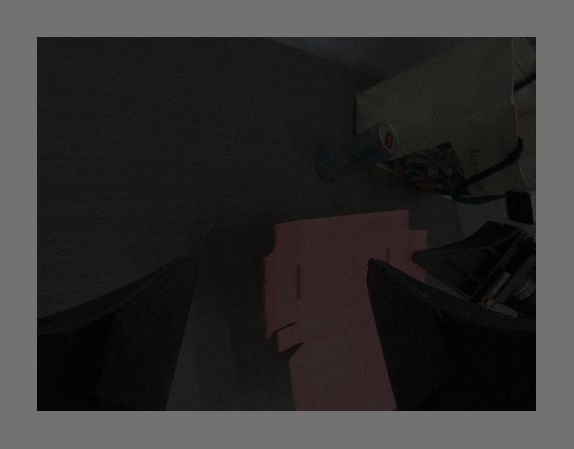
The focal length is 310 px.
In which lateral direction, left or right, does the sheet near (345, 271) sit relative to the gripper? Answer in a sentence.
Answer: The sheet near (345, 271) lies to the gripper's right.
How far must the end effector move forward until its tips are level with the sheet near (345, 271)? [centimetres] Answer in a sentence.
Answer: For the fingertips to be even with the sheet near (345, 271), the arm must advance 8.5 cm.
